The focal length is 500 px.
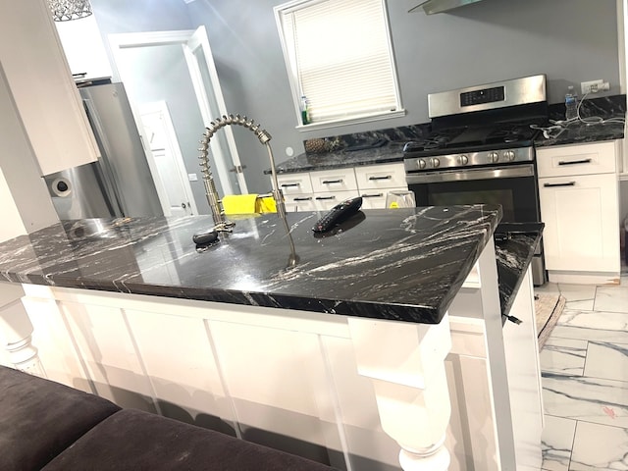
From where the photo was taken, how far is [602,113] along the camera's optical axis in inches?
127

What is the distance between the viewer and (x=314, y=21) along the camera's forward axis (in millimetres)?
4094

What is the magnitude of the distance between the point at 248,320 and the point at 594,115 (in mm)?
3056

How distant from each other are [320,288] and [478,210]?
493mm

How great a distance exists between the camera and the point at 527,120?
3422 mm

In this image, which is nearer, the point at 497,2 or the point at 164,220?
the point at 164,220

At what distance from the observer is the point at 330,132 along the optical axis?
4.37 meters

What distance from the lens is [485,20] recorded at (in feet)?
11.3

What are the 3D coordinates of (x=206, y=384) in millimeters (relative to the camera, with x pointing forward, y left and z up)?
(1446, 313, -432)

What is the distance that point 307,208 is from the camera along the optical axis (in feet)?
13.2

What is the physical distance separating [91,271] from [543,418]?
1.64m

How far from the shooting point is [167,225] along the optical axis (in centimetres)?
170

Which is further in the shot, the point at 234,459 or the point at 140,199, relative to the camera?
the point at 140,199

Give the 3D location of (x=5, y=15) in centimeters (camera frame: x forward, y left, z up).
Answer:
(231, 143, 102)

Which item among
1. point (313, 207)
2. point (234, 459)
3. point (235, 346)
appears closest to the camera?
point (234, 459)

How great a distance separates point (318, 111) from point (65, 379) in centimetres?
312

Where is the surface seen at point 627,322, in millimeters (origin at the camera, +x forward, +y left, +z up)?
(2693, -1698, -470)

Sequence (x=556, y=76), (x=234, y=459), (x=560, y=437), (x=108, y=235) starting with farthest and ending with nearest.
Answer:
1. (x=556, y=76)
2. (x=560, y=437)
3. (x=108, y=235)
4. (x=234, y=459)

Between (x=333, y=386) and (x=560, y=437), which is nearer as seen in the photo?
(x=333, y=386)

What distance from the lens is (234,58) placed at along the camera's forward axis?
4.55 meters

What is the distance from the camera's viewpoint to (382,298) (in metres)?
0.81

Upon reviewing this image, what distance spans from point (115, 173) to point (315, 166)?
1.45 metres

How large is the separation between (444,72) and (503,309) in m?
2.87
